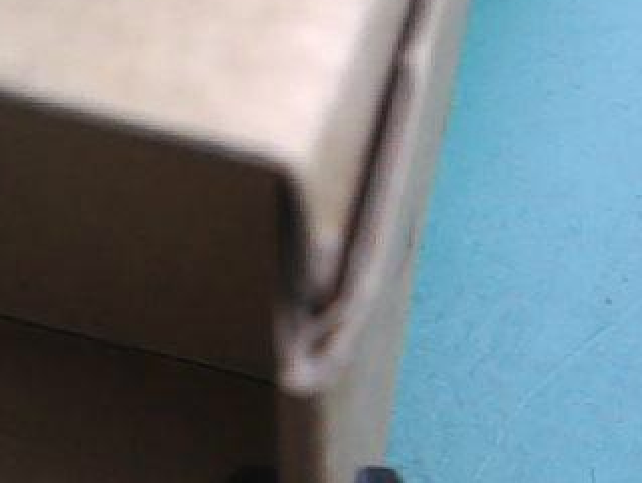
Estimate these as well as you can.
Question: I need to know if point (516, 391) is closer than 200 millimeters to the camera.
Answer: No.

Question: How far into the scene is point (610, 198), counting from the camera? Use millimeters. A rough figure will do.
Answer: 300 millimeters.

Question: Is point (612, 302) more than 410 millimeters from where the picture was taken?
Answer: No.

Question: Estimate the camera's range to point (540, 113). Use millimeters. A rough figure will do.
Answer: 318 millimeters.

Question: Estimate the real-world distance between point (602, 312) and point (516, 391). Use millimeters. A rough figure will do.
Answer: 36 millimeters.

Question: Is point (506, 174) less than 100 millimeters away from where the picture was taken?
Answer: No.

